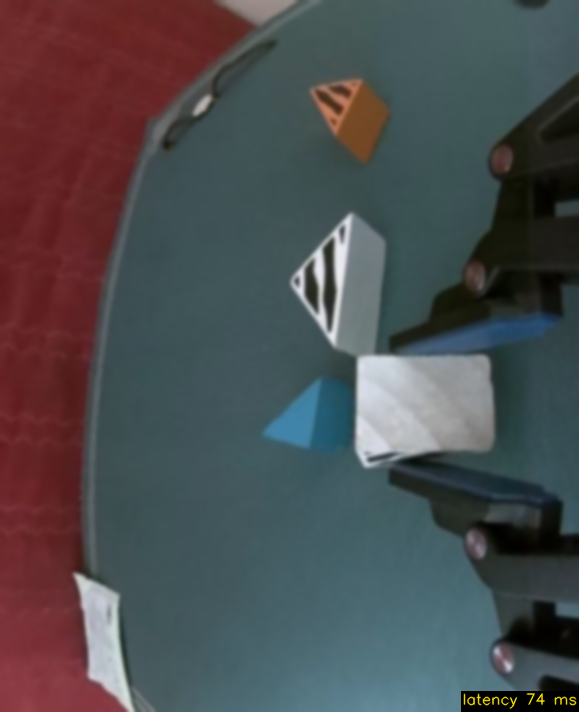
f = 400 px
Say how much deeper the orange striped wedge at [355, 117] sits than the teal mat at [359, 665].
Depth difference is 4cm.
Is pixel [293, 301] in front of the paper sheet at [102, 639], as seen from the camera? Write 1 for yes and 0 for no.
1
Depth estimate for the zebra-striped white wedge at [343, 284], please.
It's roughly 15cm from the lens.
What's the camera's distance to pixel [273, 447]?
It's about 20cm away.
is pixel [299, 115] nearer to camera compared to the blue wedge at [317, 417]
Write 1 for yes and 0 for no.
0
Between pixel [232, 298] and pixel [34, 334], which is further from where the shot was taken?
That's pixel [34, 334].
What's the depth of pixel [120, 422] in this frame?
That's 33cm.
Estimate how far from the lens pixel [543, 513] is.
About 6cm.
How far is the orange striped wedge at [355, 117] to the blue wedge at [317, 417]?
Somewhere around 15cm.
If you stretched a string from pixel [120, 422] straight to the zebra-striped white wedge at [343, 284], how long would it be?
~26cm
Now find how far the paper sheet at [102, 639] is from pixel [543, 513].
~43cm
